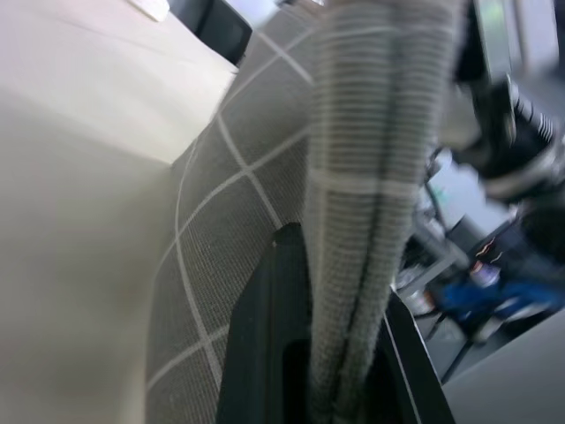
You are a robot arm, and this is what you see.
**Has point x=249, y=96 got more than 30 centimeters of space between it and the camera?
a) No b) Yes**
a

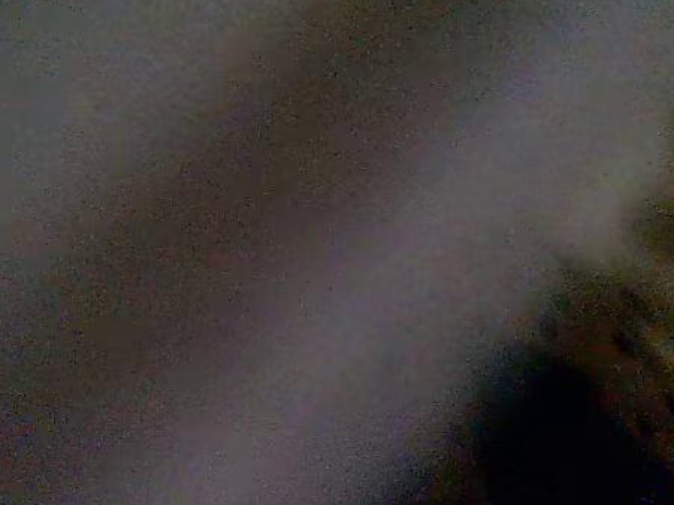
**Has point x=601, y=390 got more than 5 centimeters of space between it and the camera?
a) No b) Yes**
b

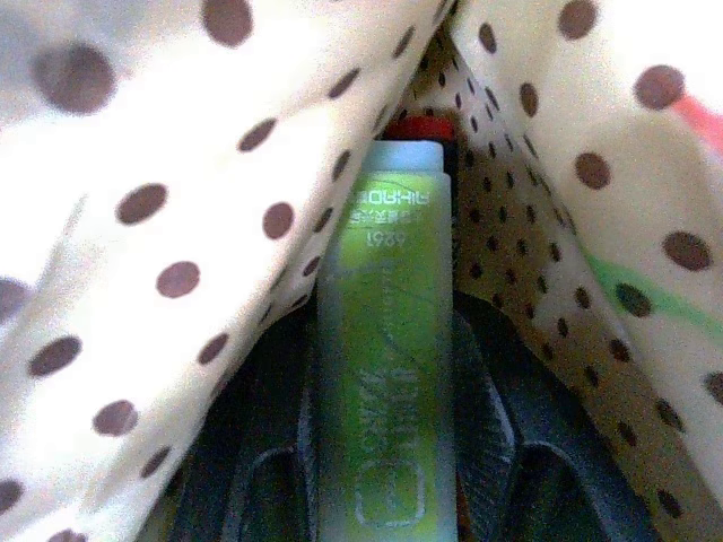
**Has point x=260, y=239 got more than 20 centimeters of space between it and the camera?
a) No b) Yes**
a

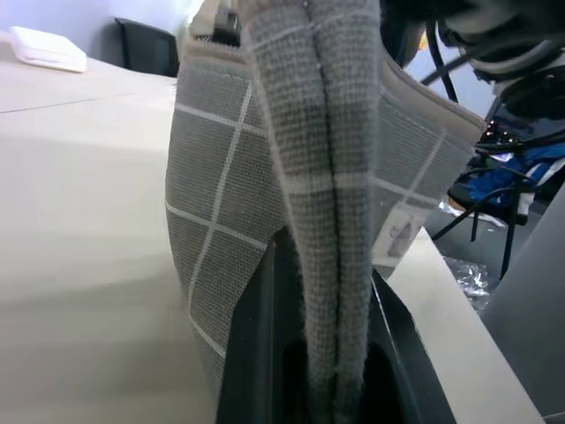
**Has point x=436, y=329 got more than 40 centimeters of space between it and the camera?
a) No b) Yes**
a

